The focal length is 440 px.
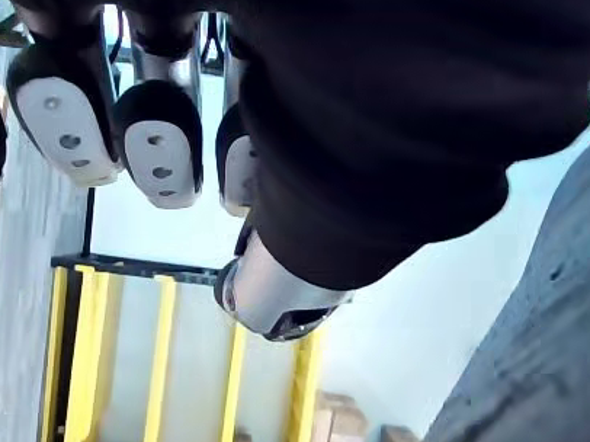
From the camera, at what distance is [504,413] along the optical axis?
9.3cm

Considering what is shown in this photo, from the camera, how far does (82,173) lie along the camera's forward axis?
0.418 feet

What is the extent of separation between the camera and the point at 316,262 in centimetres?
13.7

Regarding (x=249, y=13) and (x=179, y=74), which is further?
(x=179, y=74)

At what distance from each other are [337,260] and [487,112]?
0.204 ft

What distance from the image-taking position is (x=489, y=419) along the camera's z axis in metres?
0.095

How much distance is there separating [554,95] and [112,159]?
4.31 inches

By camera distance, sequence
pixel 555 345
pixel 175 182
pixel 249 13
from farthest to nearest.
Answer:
pixel 175 182, pixel 555 345, pixel 249 13

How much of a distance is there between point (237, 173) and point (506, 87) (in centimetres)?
8.9

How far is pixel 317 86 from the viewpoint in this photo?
0.274ft

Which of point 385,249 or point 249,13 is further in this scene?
point 385,249

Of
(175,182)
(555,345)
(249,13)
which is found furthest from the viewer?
(175,182)

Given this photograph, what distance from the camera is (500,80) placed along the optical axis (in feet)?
0.261

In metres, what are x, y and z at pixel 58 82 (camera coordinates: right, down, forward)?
(-0.055, -0.032, 0.099)

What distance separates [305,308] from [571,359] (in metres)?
0.094

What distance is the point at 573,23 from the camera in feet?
0.239

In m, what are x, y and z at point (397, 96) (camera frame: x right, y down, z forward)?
(0.019, -0.023, 0.083)

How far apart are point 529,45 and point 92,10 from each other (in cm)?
7.9

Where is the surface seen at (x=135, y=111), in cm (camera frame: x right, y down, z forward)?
(-4.2, -2.8, 11.3)

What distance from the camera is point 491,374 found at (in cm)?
11.2

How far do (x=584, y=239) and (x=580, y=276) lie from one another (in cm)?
2.3

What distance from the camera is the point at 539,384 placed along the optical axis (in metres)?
0.094

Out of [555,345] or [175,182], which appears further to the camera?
[175,182]
